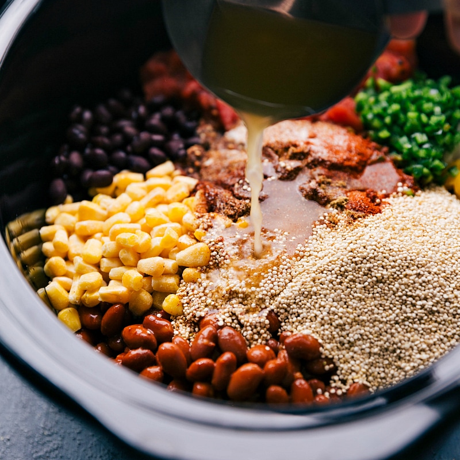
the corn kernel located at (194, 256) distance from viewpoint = 26.5 cm
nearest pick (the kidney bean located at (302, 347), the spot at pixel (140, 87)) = The kidney bean located at (302, 347)
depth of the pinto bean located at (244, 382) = 22.9 cm
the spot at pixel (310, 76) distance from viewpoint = 25.6 cm
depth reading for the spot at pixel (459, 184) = 29.8 cm
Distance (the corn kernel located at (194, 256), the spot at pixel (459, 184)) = 12.0 cm
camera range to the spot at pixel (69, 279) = 27.4 cm
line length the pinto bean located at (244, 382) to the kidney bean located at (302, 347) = 2.5 cm
